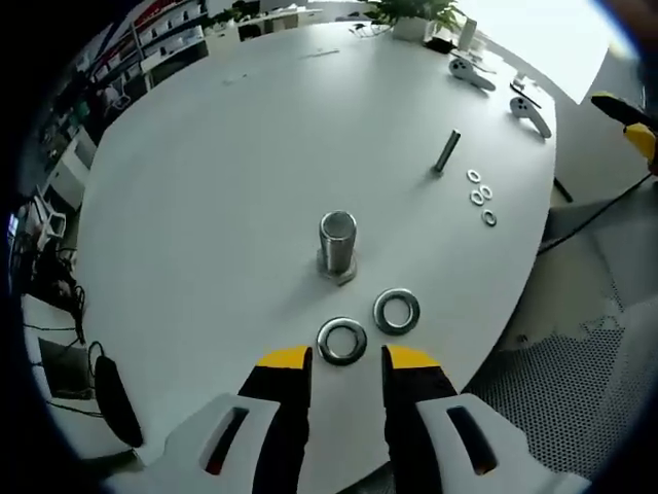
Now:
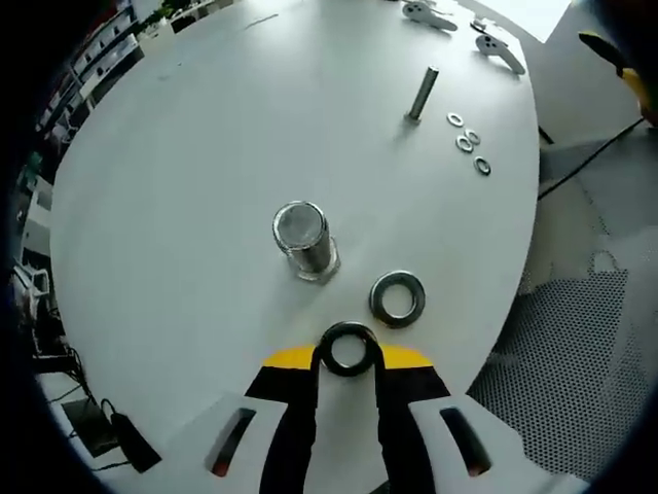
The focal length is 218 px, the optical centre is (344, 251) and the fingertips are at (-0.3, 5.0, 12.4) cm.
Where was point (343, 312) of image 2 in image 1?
[348, 312]
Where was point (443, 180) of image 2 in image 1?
[452, 225]
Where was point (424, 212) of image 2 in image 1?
[431, 247]
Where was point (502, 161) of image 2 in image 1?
[508, 215]
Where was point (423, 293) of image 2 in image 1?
[418, 311]
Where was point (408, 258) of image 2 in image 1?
[413, 280]
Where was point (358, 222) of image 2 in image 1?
[374, 243]
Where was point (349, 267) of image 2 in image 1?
[361, 276]
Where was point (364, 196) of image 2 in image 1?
[385, 225]
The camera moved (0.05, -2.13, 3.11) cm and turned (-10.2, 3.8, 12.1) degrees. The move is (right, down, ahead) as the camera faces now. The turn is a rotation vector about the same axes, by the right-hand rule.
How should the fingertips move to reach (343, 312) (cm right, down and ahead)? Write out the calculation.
Match in image 1: (348, 312)
Lens distortion: small
With the camera's turn undone = (348, 312) rotated by (10.2, -3.8, -12.1) degrees = (342, 271)
Parallax in y = 271 - 312 = -41 px
Pixels from centre = 271 - 251 = 20 px
Depth = (focal length · move down - pixels from centre · move ahead) / parallax = (218 · (-2.13) - 20 · 3.11) / (-41) = (-464.34 - 62.2) / (-41) = -526.54 / (-41) = 12.8 cm
Right of the camera = (x - centre x) · depth / focal length = (343 - 344) · 12.8 / 218 = -0.1 cm
Down from the camera = (y - centre y) · depth / focal length = (312 - 251) · 12.8 / 218 = 3.6 cm
From the fingertips = (right, down, depth) - fingertips = (-0.1, 3.6, 12.8) - (-0.3, 5.0, 12.4) = (0.2, -1.4, 0.4) cm
Would the fingertips close on that exact spot? maybe
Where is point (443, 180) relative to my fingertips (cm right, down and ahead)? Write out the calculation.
Match in image 1: (452, 225)
Lens distortion: large, but it has little effect on this depth
With the camera's turn undone = (452, 225) rotated by (10.2, -3.8, -12.1) degrees = (427, 165)
Parallax in x = 427 - 443 = -16 px
Pixels from centre = 427 - 344 = 83 px
Depth = (focal length · move right - pixels from centre · move ahead) / parallax = (218 · 0.05 - 83 · 3.11) / (-16) = (10.9 - 258.13) / (-16) = -247.23 / (-16) = 15.5 cm
Right of the camera ≈ 8.0 cm
Down from the camera ≈ -5.6 cm
From the fingertips = (right, down, depth) - fingertips = (8.0, -5.6, 15.5) - (-0.3, 5.0, 12.4) = (8.3, -10.6, 3.1) cm
Would the fingertips close on that exact spot? no
